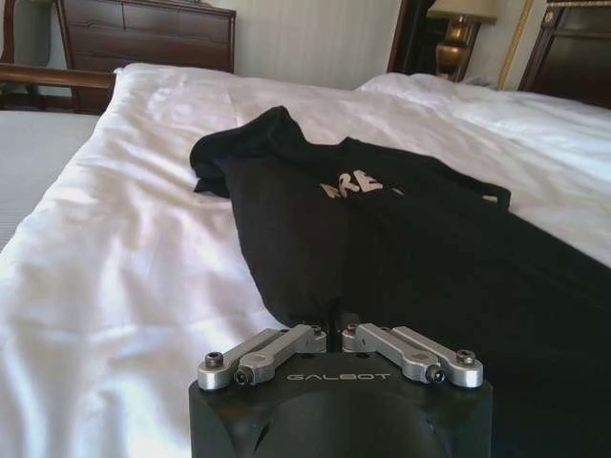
sensor-to-spot at pixel [371, 50] distance (centimeters):
357
camera depth of the spot at pixel [299, 276] (centimeters):
31
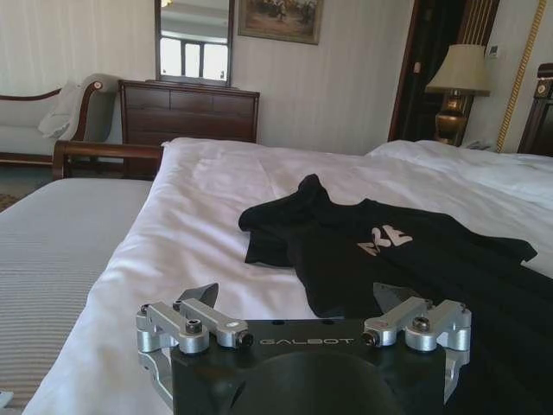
sensor-to-spot at pixel [508, 121] distance (centimeters):
227
camera depth of the spot at pixel [453, 198] (centimeters):
95
